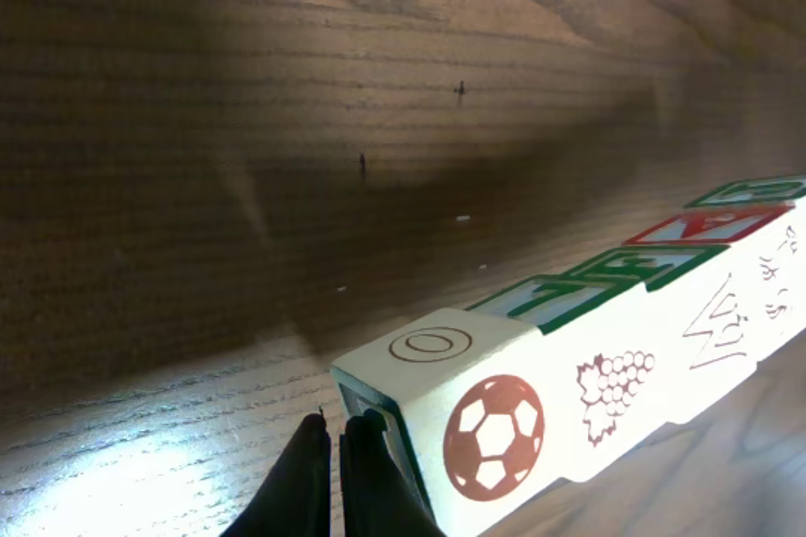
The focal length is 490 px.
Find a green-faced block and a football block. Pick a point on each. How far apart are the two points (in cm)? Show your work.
Green-faced block: at (654, 266), depth ≈ 10.4 cm
Football block: at (521, 385), depth ≈ 8.3 cm
Offset in the image plane ≈ 4.2 cm
Depth offset = 10.4 - 8.3 = 2.1 cm
Total distance = sqrt(offset in the image plane^2 + depth offset^2) = sqrt(4.2^2 + 2.1^2) = 4.7 cm
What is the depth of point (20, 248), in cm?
8.7
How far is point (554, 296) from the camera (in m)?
0.101
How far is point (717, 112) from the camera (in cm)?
21.3
